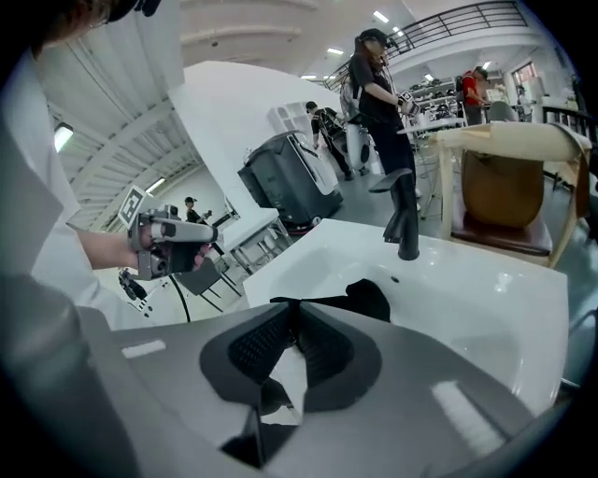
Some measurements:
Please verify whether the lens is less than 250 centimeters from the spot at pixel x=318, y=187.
yes
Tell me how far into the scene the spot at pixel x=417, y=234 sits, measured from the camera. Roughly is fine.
23 centimeters
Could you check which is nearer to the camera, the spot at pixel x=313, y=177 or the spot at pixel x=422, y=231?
the spot at pixel x=422, y=231
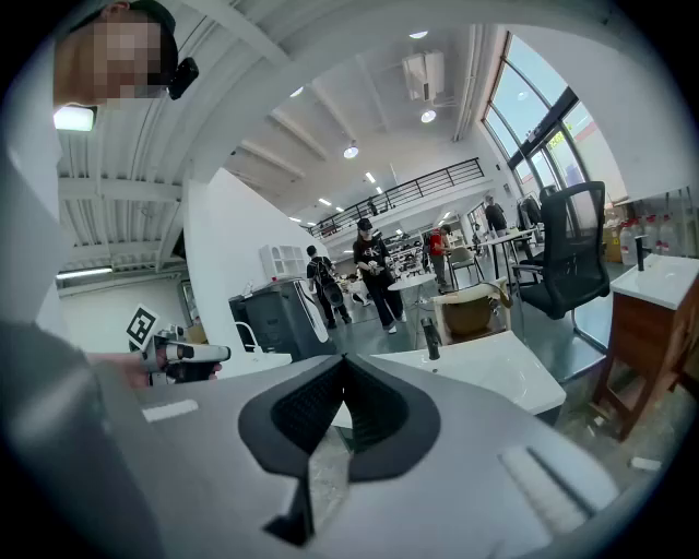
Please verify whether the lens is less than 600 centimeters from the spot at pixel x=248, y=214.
yes
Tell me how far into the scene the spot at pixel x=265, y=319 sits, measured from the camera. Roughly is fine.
154 centimeters
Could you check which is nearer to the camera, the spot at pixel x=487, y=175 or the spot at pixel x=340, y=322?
the spot at pixel x=340, y=322
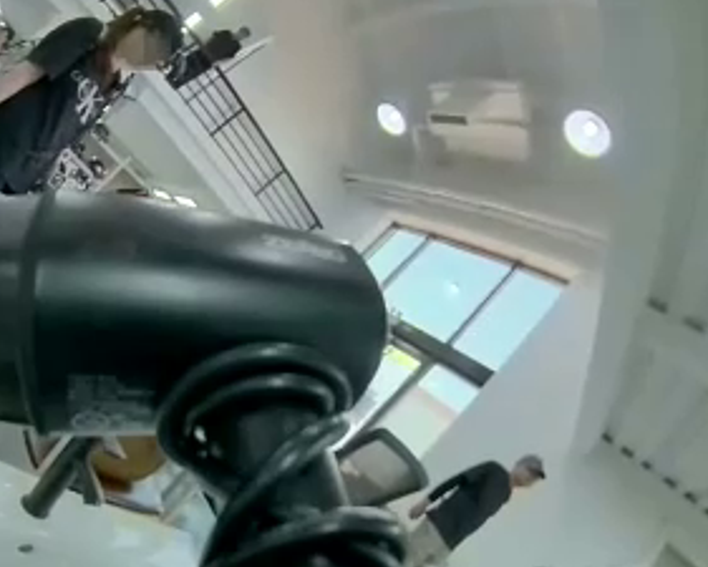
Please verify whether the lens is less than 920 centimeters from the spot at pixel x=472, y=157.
yes
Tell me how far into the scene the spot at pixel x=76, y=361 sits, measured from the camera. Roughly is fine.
10 centimeters
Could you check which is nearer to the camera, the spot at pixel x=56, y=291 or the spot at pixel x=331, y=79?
the spot at pixel x=56, y=291
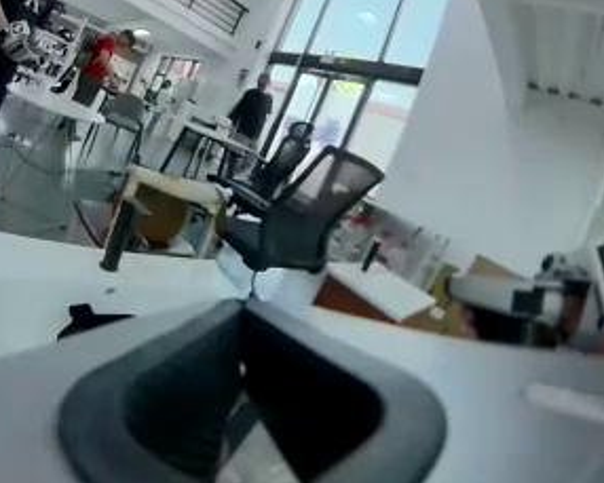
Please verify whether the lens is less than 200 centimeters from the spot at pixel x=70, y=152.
no
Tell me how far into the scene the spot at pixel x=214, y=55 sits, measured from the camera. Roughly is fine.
612 centimeters
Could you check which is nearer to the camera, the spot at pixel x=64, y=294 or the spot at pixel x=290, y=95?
the spot at pixel x=64, y=294
